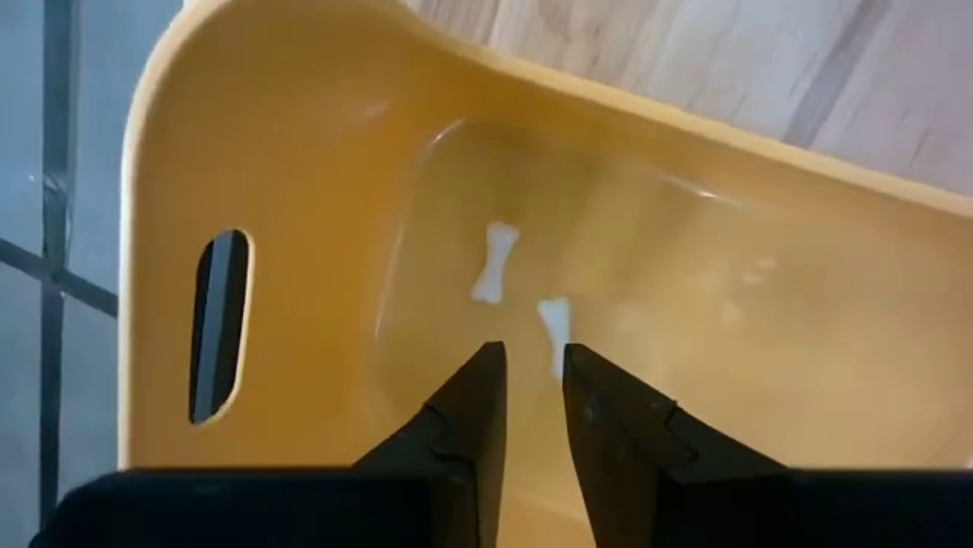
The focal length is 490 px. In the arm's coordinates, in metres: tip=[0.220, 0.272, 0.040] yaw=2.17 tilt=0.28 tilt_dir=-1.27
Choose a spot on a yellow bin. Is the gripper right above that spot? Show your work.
Yellow bin: at (304, 181)
Where the gripper would land: (560, 310)
Offset right in the image ≈ -0.052 m
Offset up in the image ≈ 0.039 m
Image right, in the arm's axes = (cos(yaw), sin(yaw)) = (cos(2.17), sin(2.17)) = (-0.564, 0.826)
Image up, in the arm's axes = (-sin(yaw), cos(yaw)) = (-0.826, -0.564)
Move = offset right · image right + offset up · image up = -0.052 · (-0.564, 0.826) + 0.039 · (-0.826, -0.564) = (-0.003, -0.065) m
Goal = tip + move = (0.220, 0.272) + (-0.003, -0.065) = (0.217, 0.207) m
Distance to move = √((-0.003)² + (-0.065)²) = 0.065 m
Lined up (within 0.02 m)? 0.065 ≥ 0.02, so no
